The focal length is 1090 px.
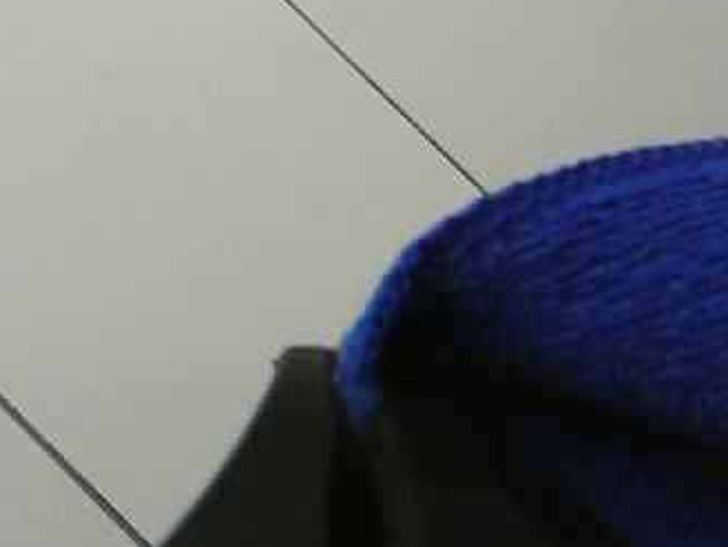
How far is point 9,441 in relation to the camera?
0.80 m

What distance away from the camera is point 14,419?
80.4 centimetres

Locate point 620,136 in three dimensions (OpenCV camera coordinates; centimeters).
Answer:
(21.5, -11.5, 91.4)

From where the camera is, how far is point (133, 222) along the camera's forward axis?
0.81 metres

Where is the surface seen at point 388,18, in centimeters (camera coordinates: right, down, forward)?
(2.0, -20.4, 86.3)

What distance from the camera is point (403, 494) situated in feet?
0.29

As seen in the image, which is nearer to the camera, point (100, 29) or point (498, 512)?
point (498, 512)

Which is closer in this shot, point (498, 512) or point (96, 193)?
point (498, 512)

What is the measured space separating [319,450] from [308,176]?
2.464 feet

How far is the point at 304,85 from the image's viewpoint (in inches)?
32.96

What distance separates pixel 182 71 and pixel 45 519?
0.34 meters

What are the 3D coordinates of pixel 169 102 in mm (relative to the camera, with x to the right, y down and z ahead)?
(-147, -128, 814)

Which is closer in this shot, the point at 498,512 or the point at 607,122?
the point at 498,512

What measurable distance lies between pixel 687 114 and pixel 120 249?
48.3 centimetres

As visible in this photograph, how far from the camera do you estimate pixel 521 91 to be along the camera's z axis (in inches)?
35.19

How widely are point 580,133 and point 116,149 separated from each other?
0.38 m

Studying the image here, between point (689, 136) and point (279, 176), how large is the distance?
355mm

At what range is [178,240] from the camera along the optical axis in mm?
820

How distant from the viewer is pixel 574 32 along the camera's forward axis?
90.1cm

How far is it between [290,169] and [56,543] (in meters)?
0.32

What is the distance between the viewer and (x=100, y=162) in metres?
0.81
